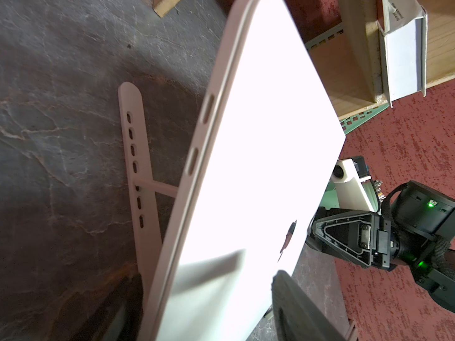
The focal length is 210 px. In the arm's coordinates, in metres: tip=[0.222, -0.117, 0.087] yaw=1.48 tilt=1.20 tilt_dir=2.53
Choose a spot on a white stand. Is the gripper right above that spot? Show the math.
White stand: at (143, 187)
Where the gripper would land: (207, 281)
Error right in the image ~ 0.009 m, ignoring height (the point only appears left of the landing spot because of the viewpoint)
Error up in the image ~ 0.062 m
Image right, in the arm's axes = (cos(yaw), sin(yaw)) = (cos(1.48), sin(1.48)) = (0.091, 0.996)
Image up, in the arm's axes = (-sin(yaw), cos(yaw)) = (-0.996, 0.091)
Move = error right * image right + error up * image up = 0.009 * (0.091, 0.996) + 0.062 * (-0.996, 0.091) = (-0.061, 0.015) m
Target = tip + move = (0.222, -0.117) + (-0.061, 0.015) = (0.161, -0.102) m
Length of the move = sqrt((-0.061)**2 + 0.015**2) = 0.063 m
Lined up (within 0.02 m)? 0.063 >= 0.02, so no
